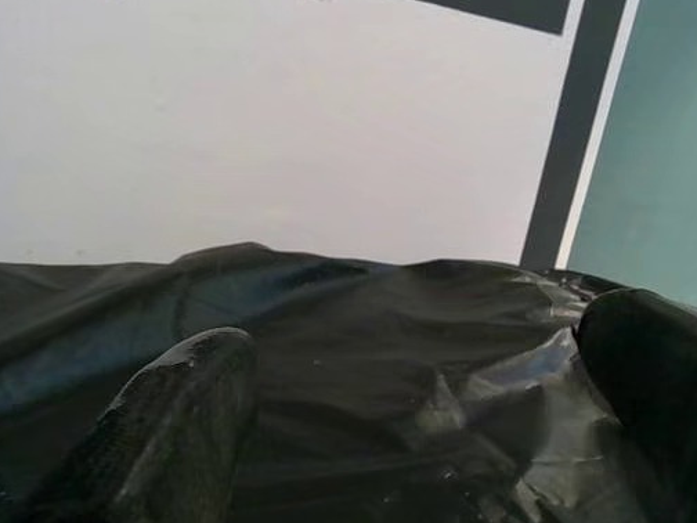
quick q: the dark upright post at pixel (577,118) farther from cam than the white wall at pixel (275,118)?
yes
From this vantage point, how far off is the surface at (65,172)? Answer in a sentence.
The distance between the lens and the surface at (65,172) is 0.507 meters.
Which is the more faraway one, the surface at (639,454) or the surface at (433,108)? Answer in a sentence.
Of the surface at (639,454) and the surface at (433,108), the one sitting further away is the surface at (433,108).
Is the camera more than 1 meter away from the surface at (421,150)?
no
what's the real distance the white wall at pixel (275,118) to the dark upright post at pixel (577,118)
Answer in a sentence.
Between the white wall at pixel (275,118) and the dark upright post at pixel (577,118), the distance is 0.350 meters.
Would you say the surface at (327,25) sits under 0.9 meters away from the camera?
yes
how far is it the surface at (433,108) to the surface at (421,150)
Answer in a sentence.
The direct distance between the surface at (433,108) and the surface at (421,150) works out to 0.044 meters.
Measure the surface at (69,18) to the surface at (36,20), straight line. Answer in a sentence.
distance from the surface at (69,18) to the surface at (36,20) is roughly 0.024 meters
